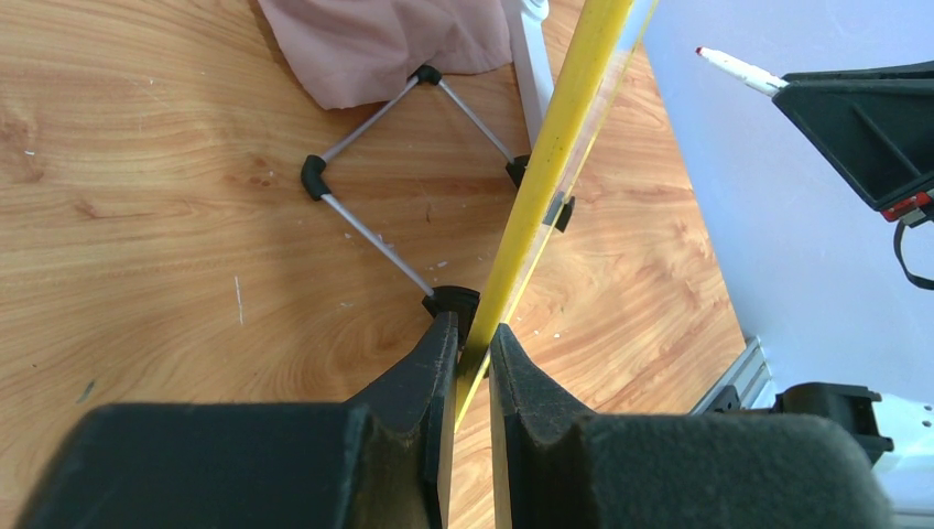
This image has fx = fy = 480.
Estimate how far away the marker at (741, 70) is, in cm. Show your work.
Physical size: about 4.9 cm
Endpoints: (697, 48), (780, 90)
Size in pixels = sqrt((780 - 697)^2 + (90 - 48)^2) = 93 px
Distance = focal length * physical size / size in pixels = 480 * 4.9 / 93 = 25.3 cm
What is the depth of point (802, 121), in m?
0.253
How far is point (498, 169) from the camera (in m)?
0.387
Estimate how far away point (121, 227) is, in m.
0.192
